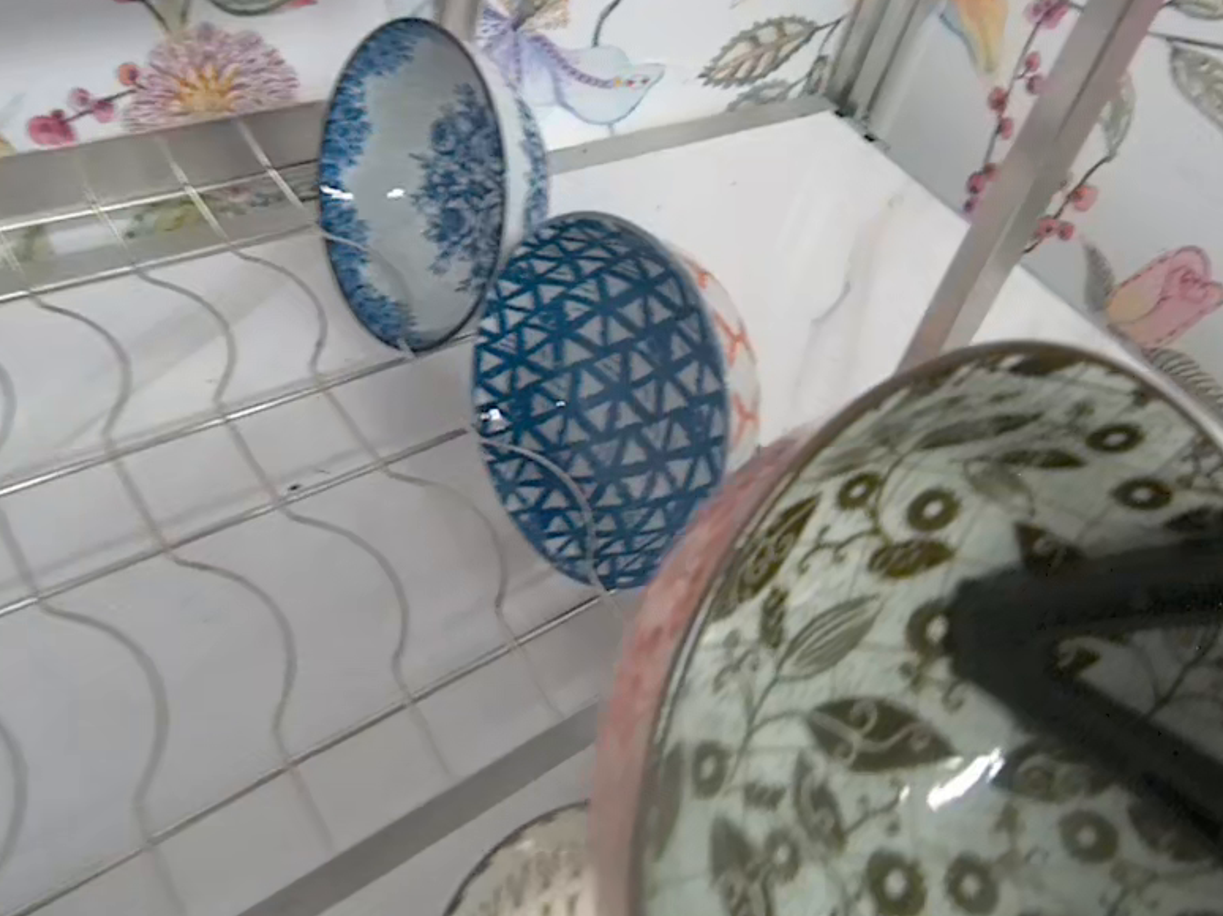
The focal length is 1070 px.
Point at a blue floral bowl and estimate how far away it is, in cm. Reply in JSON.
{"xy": [432, 147], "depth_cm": 45.6}
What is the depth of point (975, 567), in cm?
18.0
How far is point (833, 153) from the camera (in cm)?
68.6
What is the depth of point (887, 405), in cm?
14.3
